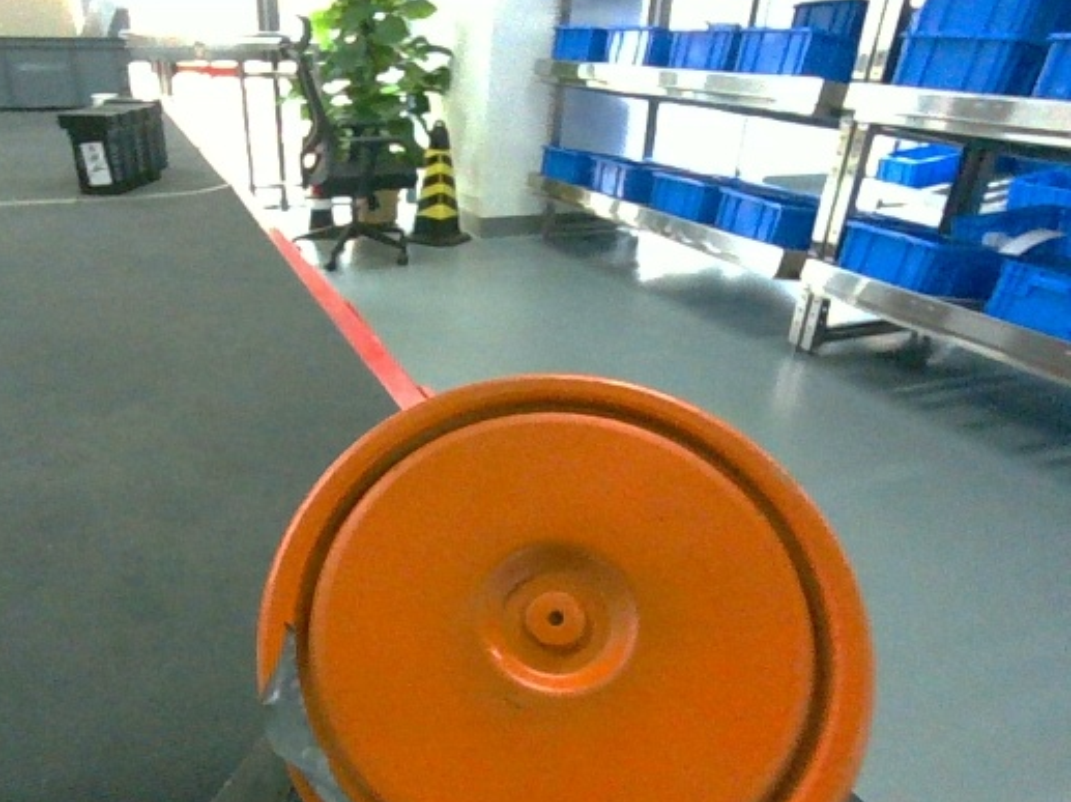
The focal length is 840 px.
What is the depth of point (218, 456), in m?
0.626
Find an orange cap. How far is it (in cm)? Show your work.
Pixel: (576, 618)
Edges: (281, 543), (862, 747)
Size in pixels = √((862 − 281)² + (747 − 543)²) = 616 px
Real size ≈ 4.9 cm
Depth = focal length × real size ÷ size in pixels = 840 × 4.9 ÷ 616 = 6.7 cm
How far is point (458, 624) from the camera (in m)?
0.067
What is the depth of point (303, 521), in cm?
7.0
